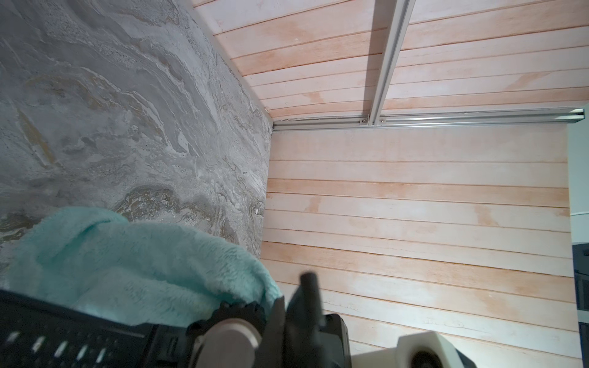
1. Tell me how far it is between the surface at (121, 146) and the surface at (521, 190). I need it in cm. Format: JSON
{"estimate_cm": 98.8}
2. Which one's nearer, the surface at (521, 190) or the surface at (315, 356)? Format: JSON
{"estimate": "surface at (315, 356)"}
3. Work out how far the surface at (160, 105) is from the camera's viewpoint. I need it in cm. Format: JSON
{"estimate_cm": 31.6}
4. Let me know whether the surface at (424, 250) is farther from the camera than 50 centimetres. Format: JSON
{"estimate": true}
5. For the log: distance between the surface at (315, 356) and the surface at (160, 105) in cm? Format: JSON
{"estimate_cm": 36.6}
